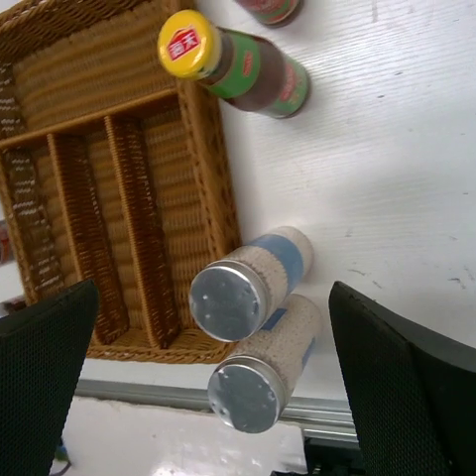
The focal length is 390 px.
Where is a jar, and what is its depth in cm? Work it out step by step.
Position in the image: (243, 68)
Edges: (221, 97), (246, 33)
Size in the image = √((246 - 221)² + (97 - 33)²) = 69 px
Actual size ≈ 4.3 cm
Depth = focal length × actual size / size in the image = 390 × 4.3 / 69 = 24.3 cm
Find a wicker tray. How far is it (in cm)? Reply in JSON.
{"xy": [95, 159], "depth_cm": 46.9}
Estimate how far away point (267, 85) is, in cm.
26.5
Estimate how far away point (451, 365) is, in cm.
7.0
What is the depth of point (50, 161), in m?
0.498
